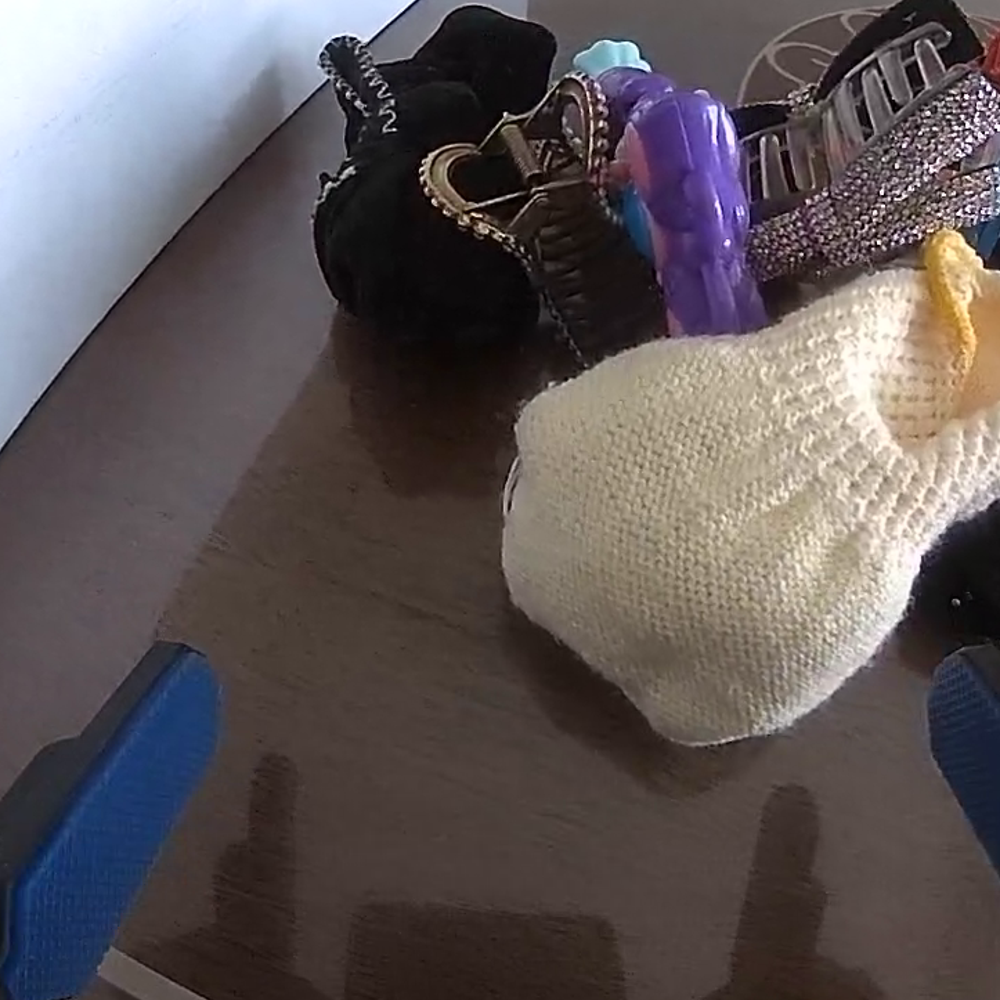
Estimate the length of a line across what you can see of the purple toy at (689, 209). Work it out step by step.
Physical size ≈ 1.6 cm
Opposite edges: (648, 216), (746, 200)
Apparent size = √((746 - 648)² + (216 - 200)²) = 99 px
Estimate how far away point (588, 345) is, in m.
0.162
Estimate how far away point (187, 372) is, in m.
0.170
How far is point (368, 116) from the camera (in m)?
0.174
